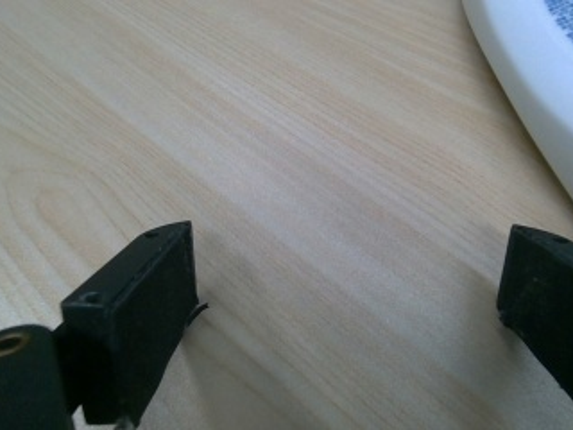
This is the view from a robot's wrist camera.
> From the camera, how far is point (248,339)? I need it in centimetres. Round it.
I'd say 10 cm.
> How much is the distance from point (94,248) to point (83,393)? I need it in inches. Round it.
roughly 2 in
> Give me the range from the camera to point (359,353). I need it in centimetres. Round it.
It's about 9 cm away.
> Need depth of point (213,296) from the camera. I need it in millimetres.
Maybe 104 mm.
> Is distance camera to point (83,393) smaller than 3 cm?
No
